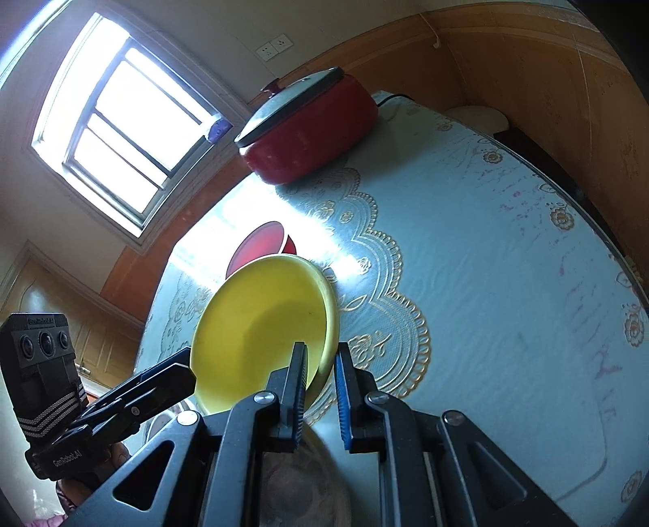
Q1. Which of these is closer to the viewer: the flowered cloth at pixel (x=487, y=283) or the point at (x=488, y=403)?
A1. the point at (x=488, y=403)

Q2. Tell me the distance between the point at (x=443, y=127) and the point at (x=365, y=310).
A2. roughly 32.6 cm

Q3. What distance separates the point at (x=335, y=82) from the camera?
A3. roughly 35.0 cm

Q4. Which sits further from the lens, the point at (x=443, y=127) or the point at (x=365, y=310)?
A4. the point at (x=443, y=127)

Q5. distance camera the point at (x=377, y=492)
A5. roughly 13.7 cm

Q6. Give me the depth of the point at (x=228, y=89).
A6. roughly 92.2 cm

Q7. Any idea how far the point at (x=377, y=492) is from the flowered cloth at pixel (x=487, y=283)?
A7. roughly 18.9 cm

